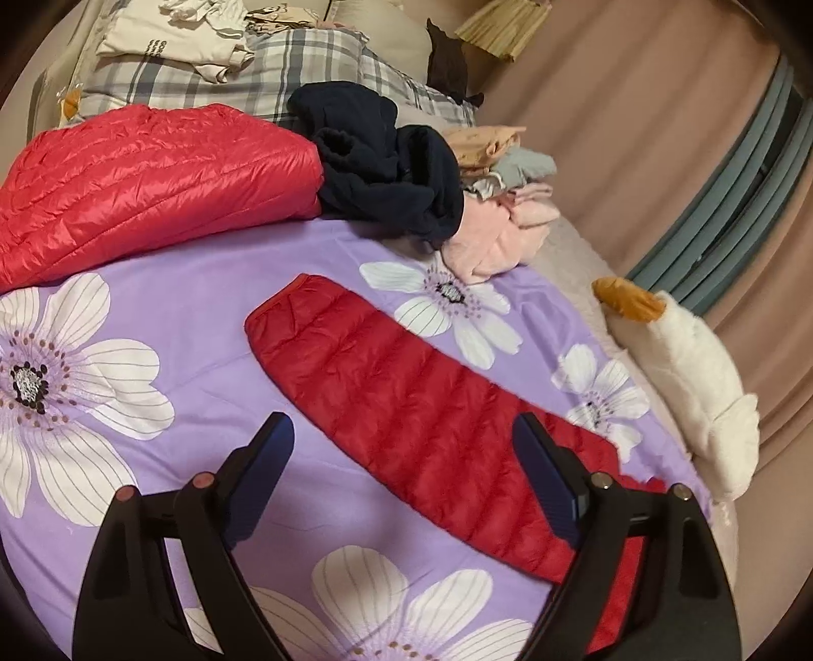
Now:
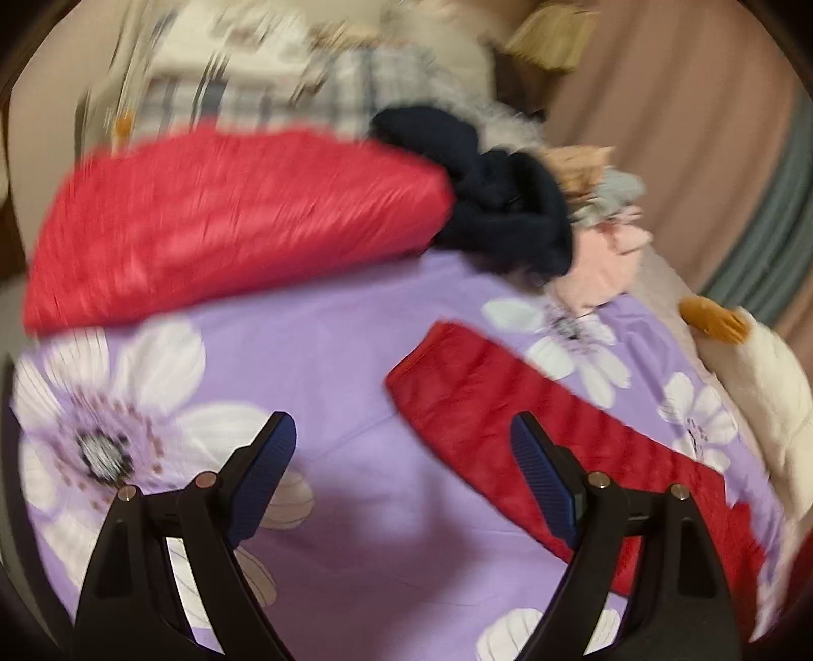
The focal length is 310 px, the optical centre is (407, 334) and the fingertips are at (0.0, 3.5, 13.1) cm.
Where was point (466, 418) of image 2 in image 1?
[308, 356]
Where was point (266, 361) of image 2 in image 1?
[153, 307]
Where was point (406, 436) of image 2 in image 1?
[258, 371]
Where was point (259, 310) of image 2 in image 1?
[154, 265]
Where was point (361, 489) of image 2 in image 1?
[212, 412]
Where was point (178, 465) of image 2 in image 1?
[78, 385]
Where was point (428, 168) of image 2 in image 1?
[311, 140]
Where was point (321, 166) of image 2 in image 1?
[221, 139]
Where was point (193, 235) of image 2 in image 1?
[106, 201]
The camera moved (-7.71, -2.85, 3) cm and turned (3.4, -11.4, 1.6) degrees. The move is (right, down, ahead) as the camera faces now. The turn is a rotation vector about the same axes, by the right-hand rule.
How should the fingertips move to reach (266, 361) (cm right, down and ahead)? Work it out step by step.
In image 1: (153, 307)
Lens distortion: too large to triangulate
Estimated depth ≈ 23.6 cm
Right of the camera ≈ -11.6 cm
Down from the camera ≈ 2.2 cm
Offset = (right, down, depth) − fingertips = (-11.6, 2.2, 23.6) − (0.0, 3.5, 13.1) = (-11.6, -1.3, 10.5) cm
Between the fingers? no
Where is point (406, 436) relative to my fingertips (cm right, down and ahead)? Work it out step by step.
In image 1: (258, 371)
Lens distortion: too large to triangulate
Estimated depth ≈ 22.9 cm
Right of the camera ≈ 0.0 cm
Down from the camera ≈ 7.8 cm
Offset = (right, down, depth) − fingertips = (0.0, 7.8, 22.9) − (0.0, 3.5, 13.1) = (0.0, 4.3, 9.8) cm
Between the fingers? no
